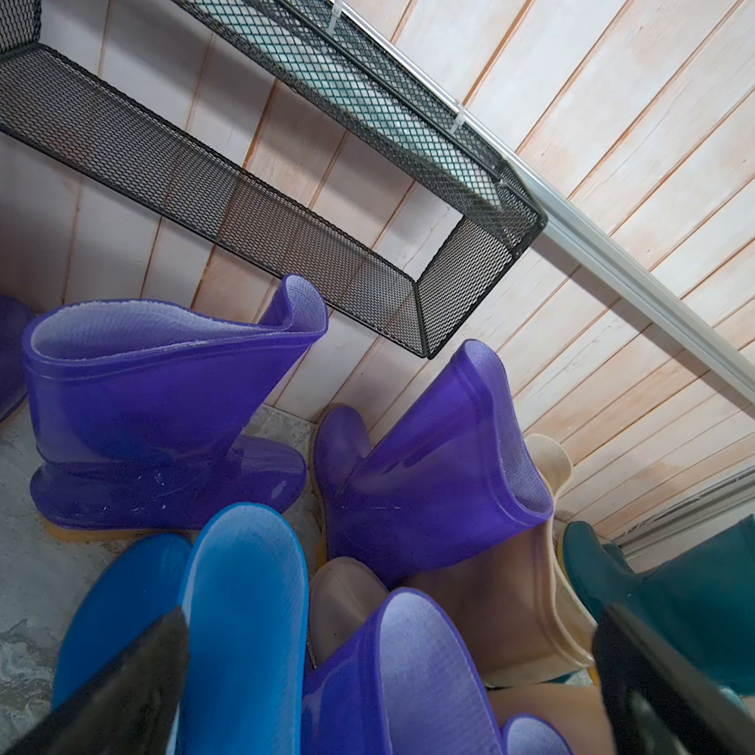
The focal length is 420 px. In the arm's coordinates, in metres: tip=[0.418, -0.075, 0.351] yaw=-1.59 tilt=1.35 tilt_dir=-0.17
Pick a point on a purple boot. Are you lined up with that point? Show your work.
Purple boot: at (425, 499)
Going straight down, the gripper lands at: (270, 702)
Offset right in the image ≈ 0.122 m
Offset up in the image ≈ 0.154 m
Image right, in the arm's axes = (cos(yaw), sin(yaw)) = (cos(-1.59), sin(-1.59)) = (-0.019, -1.000)
Image up, in the arm's axes = (-sin(yaw), cos(yaw)) = (1.000, -0.019)
Move = offset right × image right + offset up × image up = 0.122 × (-0.019, -1.000) + 0.154 × (1.000, -0.019) = (0.152, -0.125) m
Target = tip + move = (0.418, -0.075) + (0.152, -0.125) = (0.570, -0.200) m
Distance to move = √(0.152² + (-0.125)²) = 0.197 m
Lined up (within 0.02 m)? 0.197 ≥ 0.02, so no
